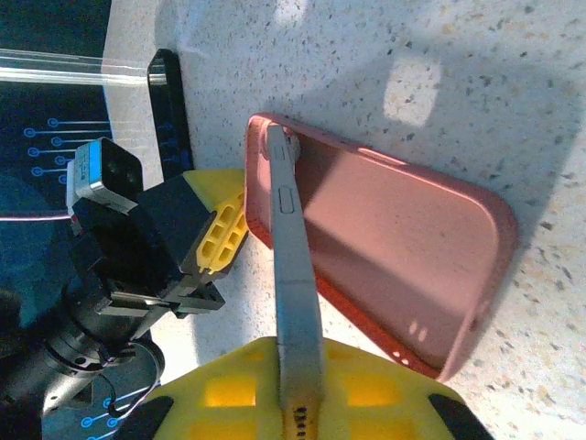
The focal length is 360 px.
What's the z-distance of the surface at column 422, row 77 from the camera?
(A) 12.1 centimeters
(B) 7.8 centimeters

A

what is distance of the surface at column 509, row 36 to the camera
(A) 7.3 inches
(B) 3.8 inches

B

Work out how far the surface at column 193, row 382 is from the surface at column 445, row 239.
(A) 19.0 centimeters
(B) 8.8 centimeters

B

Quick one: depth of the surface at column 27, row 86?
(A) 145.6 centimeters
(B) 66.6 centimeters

B

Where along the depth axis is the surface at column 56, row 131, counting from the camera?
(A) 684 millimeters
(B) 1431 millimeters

A

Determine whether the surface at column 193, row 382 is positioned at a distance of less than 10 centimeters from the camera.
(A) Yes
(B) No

A

